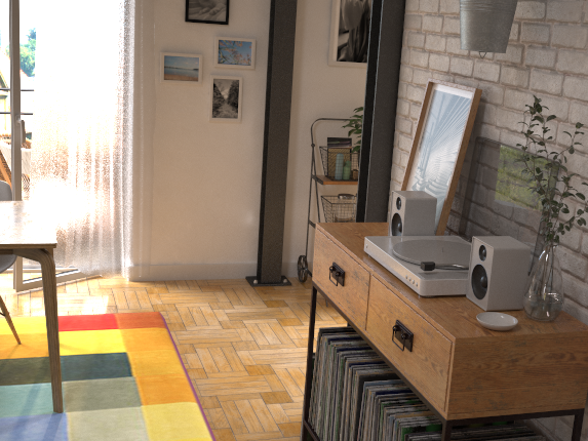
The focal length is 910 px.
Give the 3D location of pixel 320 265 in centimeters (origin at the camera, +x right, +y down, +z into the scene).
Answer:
(10, 17, 343)

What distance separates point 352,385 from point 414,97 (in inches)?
49.4

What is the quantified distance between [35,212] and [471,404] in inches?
101

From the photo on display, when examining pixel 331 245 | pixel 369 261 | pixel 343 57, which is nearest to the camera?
pixel 369 261

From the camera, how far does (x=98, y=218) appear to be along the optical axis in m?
5.69

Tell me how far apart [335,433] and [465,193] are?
100 cm

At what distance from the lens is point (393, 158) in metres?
3.94

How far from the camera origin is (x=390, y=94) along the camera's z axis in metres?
3.90

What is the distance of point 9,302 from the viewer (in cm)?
533

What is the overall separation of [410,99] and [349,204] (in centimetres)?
195

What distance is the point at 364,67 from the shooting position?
590 cm

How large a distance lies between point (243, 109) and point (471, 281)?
3378 millimetres

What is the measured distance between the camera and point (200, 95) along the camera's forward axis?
5.69 metres

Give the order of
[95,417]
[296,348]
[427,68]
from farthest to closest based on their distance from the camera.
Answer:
[296,348], [95,417], [427,68]

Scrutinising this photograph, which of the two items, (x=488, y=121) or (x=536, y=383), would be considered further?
(x=488, y=121)

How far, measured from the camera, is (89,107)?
5446 millimetres

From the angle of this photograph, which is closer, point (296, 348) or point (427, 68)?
point (427, 68)

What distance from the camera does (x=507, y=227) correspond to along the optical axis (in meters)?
2.90

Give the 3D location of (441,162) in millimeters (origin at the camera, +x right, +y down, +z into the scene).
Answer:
(535, -210, 3266)

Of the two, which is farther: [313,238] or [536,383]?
[313,238]

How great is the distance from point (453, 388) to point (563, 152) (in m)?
0.80

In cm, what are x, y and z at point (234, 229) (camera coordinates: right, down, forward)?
(-38, 6, 595)

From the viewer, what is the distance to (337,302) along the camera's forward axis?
325 centimetres
